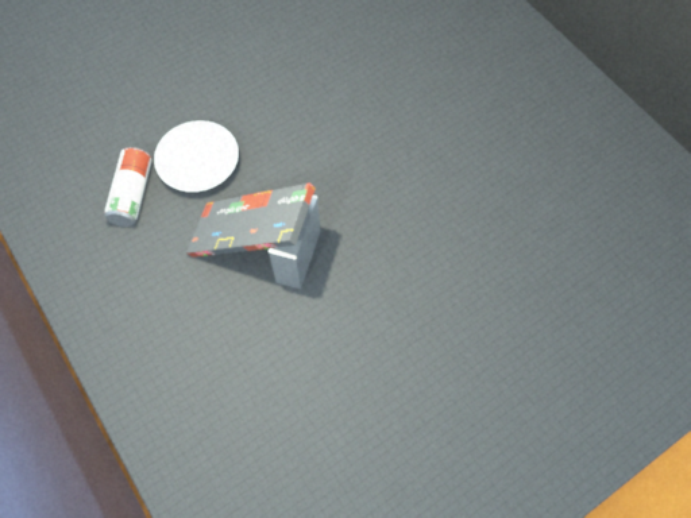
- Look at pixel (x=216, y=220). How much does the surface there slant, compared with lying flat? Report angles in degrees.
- ~38°
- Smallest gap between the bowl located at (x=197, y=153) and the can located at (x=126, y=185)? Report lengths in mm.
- ~9 mm
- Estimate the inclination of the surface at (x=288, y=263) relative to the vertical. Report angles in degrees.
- ~1°
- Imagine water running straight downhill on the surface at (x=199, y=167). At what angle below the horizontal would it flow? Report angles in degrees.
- ~0°
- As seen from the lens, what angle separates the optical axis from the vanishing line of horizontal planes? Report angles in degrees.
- ~65°
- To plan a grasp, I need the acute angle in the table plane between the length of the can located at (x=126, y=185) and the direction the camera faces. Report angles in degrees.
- ~6°
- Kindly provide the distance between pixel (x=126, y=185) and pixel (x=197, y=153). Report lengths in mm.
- ~150 mm
